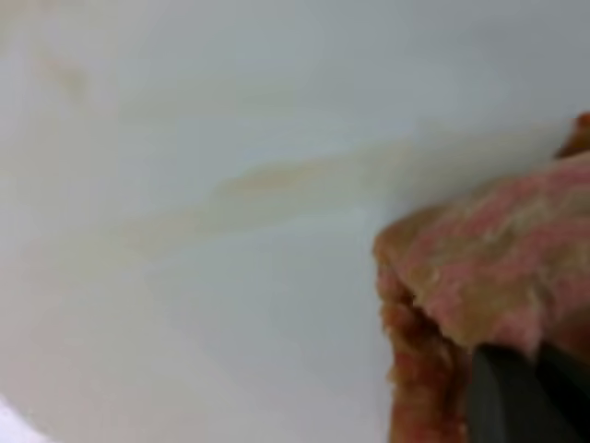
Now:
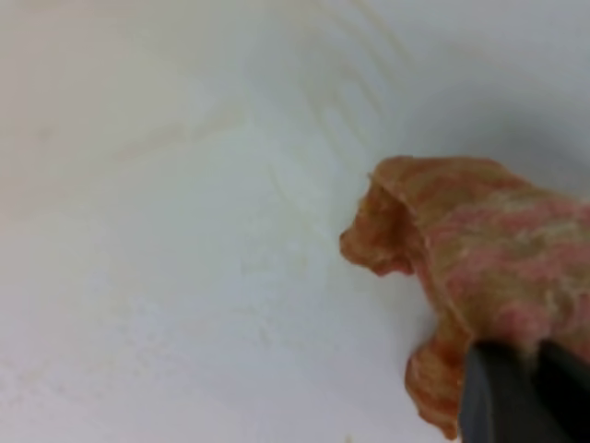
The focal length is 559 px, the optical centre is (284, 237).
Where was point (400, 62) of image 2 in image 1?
out of view
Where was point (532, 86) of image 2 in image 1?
out of view
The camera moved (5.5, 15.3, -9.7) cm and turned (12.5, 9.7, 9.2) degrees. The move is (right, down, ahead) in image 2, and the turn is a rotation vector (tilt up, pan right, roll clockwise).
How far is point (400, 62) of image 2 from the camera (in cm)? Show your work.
Match in image 1: out of view, so can't triangulate
Depth by eye ≈ 23.8 cm
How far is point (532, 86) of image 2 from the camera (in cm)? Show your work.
Match in image 1: out of view, so can't triangulate
Depth by eye ≈ 22.9 cm
